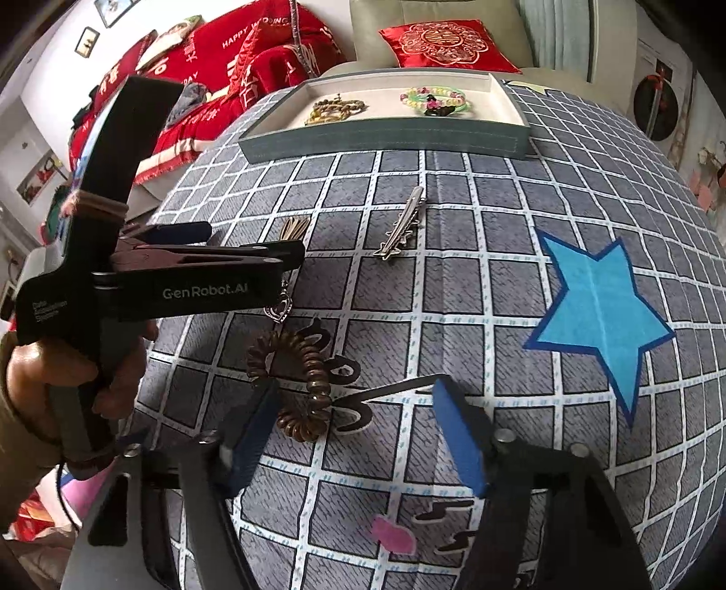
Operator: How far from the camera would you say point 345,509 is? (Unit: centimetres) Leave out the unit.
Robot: 10.6
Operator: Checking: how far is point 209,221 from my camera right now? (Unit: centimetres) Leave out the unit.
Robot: 23.7
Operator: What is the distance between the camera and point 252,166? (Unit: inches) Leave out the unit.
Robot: 10.7
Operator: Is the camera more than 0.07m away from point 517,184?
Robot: yes
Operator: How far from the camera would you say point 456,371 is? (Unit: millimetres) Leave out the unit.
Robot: 128
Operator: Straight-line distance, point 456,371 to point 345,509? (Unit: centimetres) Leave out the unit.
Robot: 8.6
